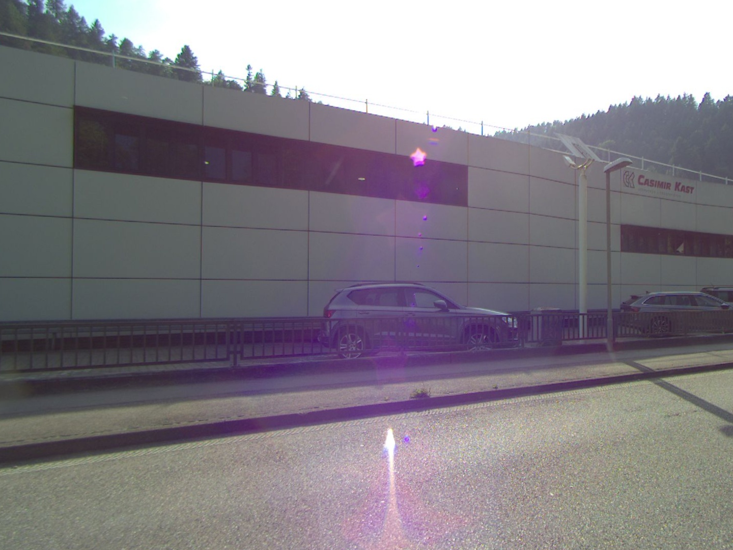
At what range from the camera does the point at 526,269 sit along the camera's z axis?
764 inches

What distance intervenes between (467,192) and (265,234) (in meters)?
7.52

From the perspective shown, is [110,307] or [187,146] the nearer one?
[110,307]

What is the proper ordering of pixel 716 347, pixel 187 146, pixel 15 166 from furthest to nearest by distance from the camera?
1. pixel 187 146
2. pixel 15 166
3. pixel 716 347

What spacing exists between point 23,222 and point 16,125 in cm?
223

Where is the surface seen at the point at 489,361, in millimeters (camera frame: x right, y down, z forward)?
(2014, 1360, 7982)

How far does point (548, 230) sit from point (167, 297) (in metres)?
14.3

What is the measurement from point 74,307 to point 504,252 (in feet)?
45.4

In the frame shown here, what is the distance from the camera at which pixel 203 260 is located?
1467 centimetres

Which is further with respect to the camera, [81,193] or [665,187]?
[665,187]

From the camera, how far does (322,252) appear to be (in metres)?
15.8

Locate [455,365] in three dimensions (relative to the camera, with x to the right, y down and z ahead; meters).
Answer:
(1.38, 1.34, 7.60)

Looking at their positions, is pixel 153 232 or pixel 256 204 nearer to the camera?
pixel 153 232

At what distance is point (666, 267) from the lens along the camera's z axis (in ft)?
78.1

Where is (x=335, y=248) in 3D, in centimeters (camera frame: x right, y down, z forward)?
(-93, -81, 1600)

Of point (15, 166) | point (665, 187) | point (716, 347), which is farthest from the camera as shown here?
point (665, 187)

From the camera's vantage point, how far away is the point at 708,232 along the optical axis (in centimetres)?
2578

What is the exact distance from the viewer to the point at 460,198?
715 inches

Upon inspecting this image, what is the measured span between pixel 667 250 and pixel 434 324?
19444mm

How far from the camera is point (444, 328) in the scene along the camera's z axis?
997cm

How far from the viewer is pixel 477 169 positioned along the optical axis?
60.2 ft

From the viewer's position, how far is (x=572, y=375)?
6.97 meters

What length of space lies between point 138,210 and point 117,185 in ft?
2.44
